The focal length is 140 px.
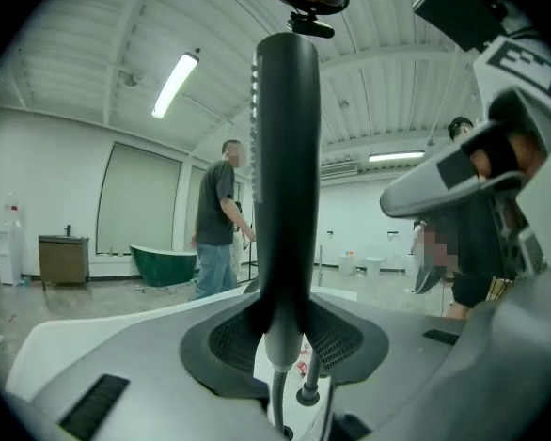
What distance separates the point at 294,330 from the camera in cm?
8.7

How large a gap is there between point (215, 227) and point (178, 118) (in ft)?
10.48

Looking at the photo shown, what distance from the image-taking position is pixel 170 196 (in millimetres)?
3141

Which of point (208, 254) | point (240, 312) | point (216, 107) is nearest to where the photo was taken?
point (240, 312)

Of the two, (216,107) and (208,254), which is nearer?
(208,254)

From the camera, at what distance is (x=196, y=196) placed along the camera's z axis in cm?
365.3

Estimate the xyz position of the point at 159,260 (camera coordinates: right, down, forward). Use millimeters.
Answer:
(-2264, 764, 2279)

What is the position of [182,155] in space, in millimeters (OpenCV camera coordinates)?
(-2474, -1739, 3265)

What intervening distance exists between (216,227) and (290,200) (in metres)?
1.16

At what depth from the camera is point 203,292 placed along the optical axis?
101.5 centimetres

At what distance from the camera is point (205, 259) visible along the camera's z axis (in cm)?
107.4

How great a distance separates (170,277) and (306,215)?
3364 mm

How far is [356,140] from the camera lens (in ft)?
9.45

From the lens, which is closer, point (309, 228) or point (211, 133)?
point (309, 228)

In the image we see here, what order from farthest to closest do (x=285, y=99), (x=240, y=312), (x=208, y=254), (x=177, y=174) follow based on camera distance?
1. (x=177, y=174)
2. (x=208, y=254)
3. (x=240, y=312)
4. (x=285, y=99)

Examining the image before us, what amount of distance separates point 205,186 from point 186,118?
2776mm

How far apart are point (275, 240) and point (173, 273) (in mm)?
3327

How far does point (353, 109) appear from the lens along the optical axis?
6.828 ft

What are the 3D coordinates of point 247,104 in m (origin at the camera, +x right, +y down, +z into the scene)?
(-0.553, -2.233, 2.301)

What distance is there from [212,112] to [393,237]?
5.90m

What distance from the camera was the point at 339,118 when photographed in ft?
7.72

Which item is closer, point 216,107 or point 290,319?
point 290,319

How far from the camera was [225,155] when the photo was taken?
1316mm
